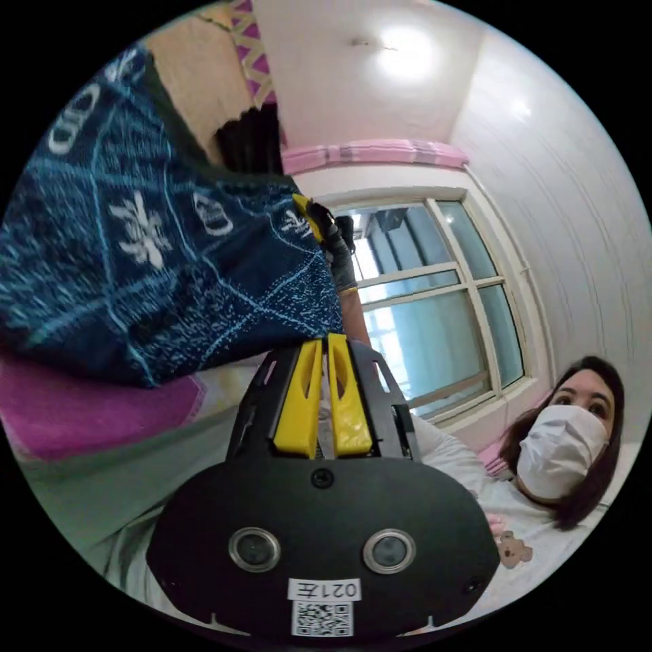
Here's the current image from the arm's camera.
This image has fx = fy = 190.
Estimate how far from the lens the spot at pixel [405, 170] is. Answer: 162.4 centimetres.
